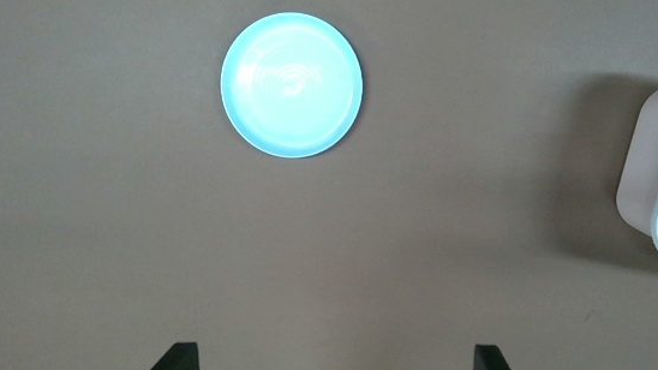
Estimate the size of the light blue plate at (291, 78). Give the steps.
Physical size: about 18.3 cm
Edges: (291, 13), (291, 156)
Apparent size = 156 - 13 = 143 px
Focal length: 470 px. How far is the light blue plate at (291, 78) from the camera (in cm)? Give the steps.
Depth = focal length * physical size / apparent size = 470 * 18.3 / 143 = 60.1 cm
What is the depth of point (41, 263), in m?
0.669
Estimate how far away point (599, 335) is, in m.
0.677
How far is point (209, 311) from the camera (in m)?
0.678
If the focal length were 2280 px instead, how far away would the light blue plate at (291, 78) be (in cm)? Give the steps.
Depth = focal length * physical size / apparent size = 2280 * 18.3 / 143 = 291.8 cm
